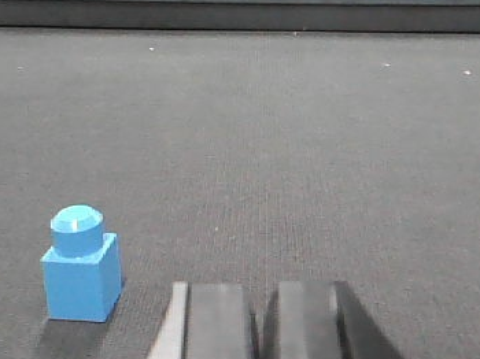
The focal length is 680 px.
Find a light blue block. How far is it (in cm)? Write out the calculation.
Pixel: (81, 263)
Edges: (81, 206), (81, 319)
Apparent size = 319 - 206 = 113 px
Actual size ≈ 6.2 cm
Depth = focal length * actual size / apparent size = 680 * 6.2 / 113 = 37.3 cm
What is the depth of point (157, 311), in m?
0.380
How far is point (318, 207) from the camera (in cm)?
49.8
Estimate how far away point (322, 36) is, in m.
1.004
